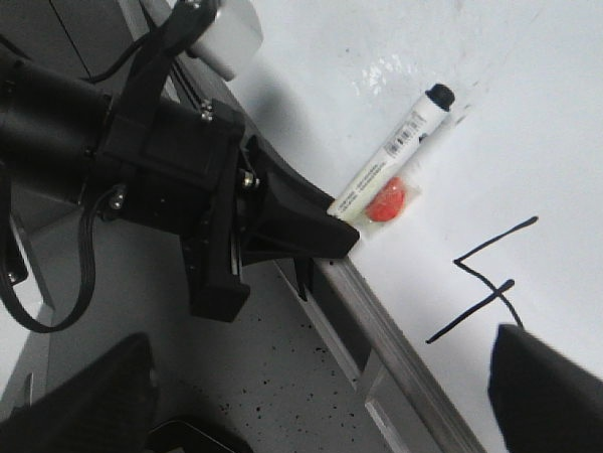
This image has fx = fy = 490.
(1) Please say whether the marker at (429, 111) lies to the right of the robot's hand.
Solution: yes
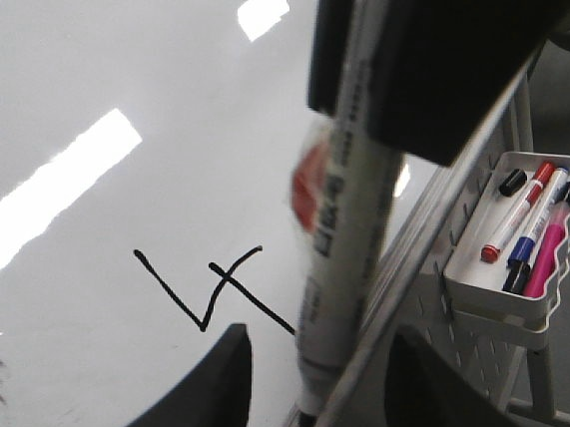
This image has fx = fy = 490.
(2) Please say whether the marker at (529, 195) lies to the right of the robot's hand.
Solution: yes
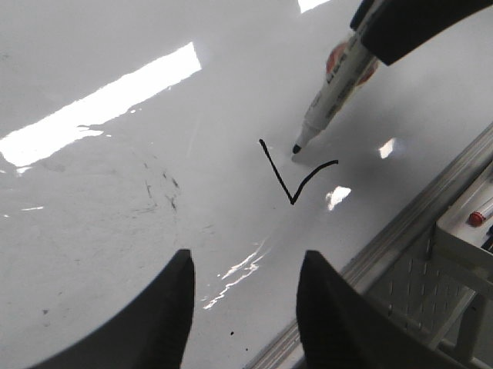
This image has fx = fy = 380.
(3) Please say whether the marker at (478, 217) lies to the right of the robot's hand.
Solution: yes
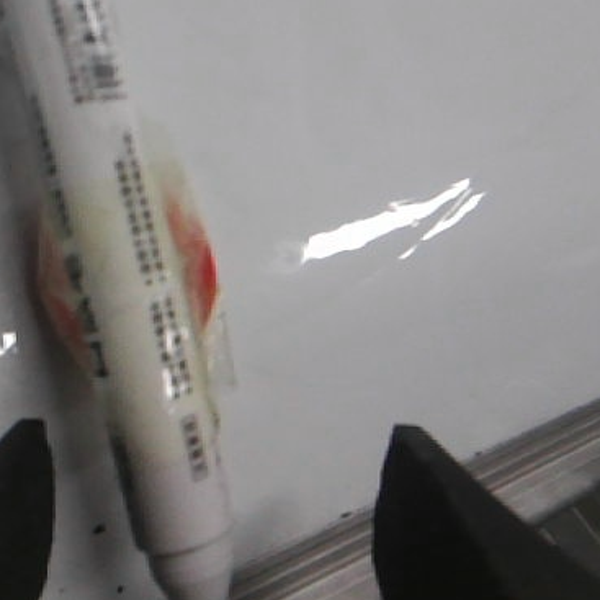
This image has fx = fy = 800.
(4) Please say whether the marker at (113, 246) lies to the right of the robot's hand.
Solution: no
